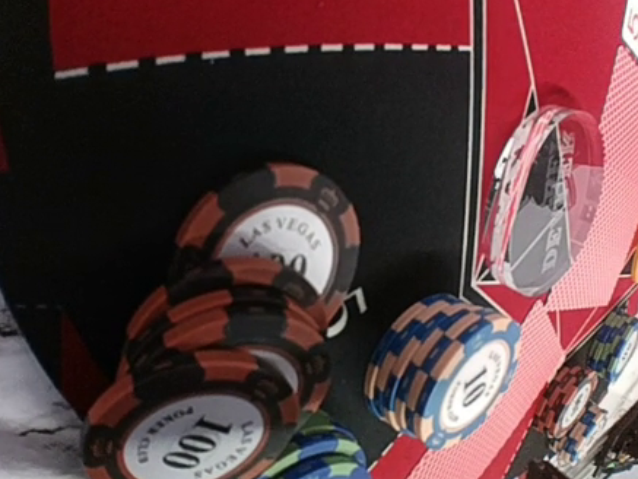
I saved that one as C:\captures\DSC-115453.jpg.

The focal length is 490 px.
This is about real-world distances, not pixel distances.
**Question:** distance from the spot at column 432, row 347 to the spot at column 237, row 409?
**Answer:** Roughly 52 millimetres

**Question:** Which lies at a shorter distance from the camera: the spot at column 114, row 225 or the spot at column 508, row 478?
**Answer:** The spot at column 114, row 225

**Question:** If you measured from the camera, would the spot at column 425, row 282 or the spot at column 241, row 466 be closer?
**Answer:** The spot at column 241, row 466

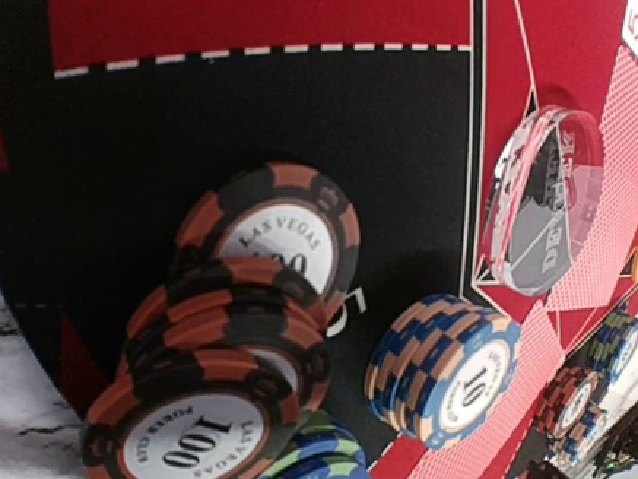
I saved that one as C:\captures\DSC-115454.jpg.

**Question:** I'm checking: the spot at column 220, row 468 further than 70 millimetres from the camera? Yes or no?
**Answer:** Yes

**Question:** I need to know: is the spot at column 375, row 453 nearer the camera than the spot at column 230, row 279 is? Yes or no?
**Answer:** No

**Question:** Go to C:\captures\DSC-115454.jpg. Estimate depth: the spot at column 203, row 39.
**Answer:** Roughly 71 millimetres

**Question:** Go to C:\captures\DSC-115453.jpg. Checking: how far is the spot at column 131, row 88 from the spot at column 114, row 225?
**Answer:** Roughly 21 millimetres

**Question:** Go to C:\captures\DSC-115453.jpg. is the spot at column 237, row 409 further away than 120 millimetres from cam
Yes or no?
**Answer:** No

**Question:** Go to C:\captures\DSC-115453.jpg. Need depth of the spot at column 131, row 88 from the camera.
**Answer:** Roughly 67 millimetres

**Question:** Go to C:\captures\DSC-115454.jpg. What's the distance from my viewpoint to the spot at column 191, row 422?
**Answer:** Roughly 76 millimetres

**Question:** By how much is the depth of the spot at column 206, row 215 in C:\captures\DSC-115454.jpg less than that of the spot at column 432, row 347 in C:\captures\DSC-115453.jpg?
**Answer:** 34 millimetres

